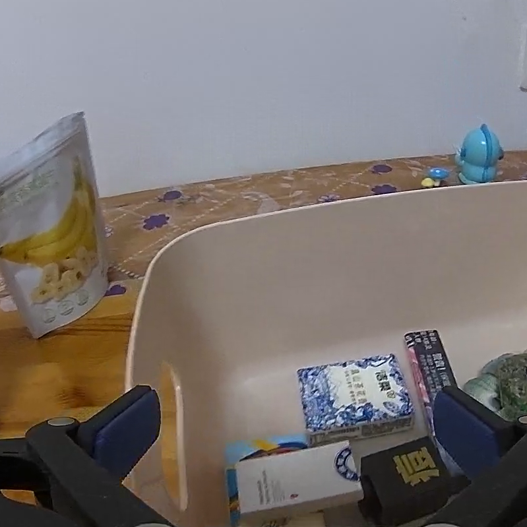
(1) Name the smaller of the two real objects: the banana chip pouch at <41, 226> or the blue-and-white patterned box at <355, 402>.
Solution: The blue-and-white patterned box
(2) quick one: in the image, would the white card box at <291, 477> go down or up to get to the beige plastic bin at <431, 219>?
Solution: Up
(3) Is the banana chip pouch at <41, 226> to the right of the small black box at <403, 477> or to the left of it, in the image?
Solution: Left
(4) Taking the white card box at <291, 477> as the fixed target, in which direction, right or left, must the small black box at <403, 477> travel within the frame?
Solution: Left
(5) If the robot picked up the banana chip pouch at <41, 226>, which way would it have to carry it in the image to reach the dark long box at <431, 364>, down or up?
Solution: Down
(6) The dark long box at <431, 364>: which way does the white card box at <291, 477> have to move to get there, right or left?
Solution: Right
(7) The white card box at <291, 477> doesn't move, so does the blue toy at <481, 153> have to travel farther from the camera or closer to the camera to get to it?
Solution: Closer
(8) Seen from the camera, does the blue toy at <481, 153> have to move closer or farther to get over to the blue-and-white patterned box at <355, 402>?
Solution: Closer
